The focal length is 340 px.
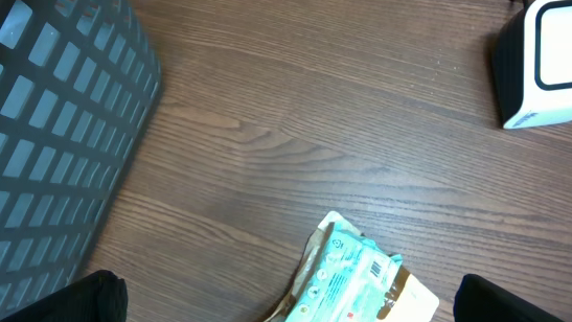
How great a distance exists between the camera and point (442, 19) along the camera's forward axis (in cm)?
43.6

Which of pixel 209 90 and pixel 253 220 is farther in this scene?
pixel 209 90

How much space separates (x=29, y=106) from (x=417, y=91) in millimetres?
387

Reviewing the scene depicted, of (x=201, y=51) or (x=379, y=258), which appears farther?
(x=201, y=51)

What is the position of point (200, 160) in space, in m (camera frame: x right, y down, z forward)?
(-0.104, 0.000, 0.413)

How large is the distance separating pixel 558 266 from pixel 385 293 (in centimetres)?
20.7

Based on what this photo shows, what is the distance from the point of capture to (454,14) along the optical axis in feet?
1.432

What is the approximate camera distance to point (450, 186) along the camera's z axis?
0.396 metres

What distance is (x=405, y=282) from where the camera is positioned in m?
0.369

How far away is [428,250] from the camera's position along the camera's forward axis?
38.3cm

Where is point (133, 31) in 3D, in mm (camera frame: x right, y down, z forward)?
(-137, -116, 306)

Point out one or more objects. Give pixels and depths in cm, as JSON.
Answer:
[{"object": "snack bag", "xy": [350, 302], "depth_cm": 33.1}]

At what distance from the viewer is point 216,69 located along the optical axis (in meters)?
0.435

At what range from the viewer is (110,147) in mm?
330

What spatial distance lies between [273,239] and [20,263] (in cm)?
23.5

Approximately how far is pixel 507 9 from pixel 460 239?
29.8 centimetres

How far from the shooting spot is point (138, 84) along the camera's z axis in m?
0.343

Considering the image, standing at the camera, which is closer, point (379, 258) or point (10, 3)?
point (10, 3)
